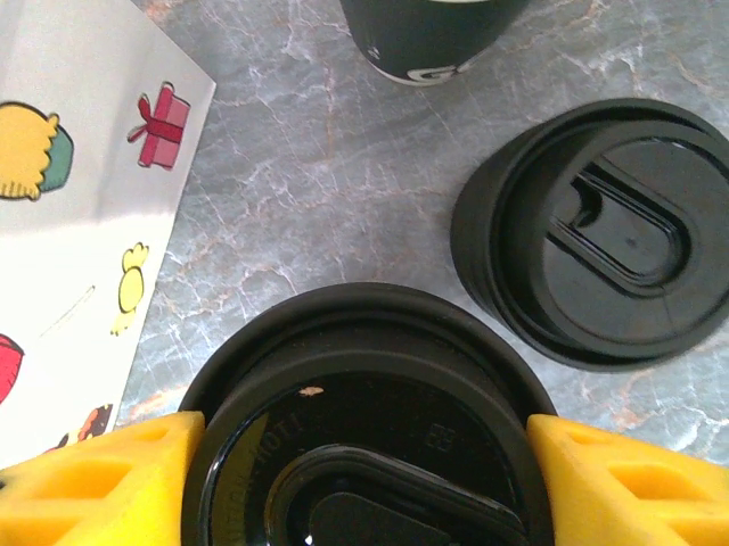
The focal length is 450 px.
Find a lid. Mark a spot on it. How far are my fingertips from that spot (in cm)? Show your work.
Where the fingertips would meet: at (370, 436), depth ≈ 9.3 cm
Lid: at (606, 261), depth ≈ 13.5 cm
Ahead = object depth − fingertip depth = 13.5 − 9.3 = 4.2 cm
Right of the fingertips ≈ 7.2 cm
Down from the fingertips ≈ -3.8 cm
Straight-line distance = √(ahead² + right² + down²) = √(4.2² + 7.2² + (-3.8)²) = 9.2 cm
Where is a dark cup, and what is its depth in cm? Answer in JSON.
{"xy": [422, 42], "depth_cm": 14.1}
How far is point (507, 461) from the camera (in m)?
0.08
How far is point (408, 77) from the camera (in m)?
0.18
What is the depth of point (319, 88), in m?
0.20
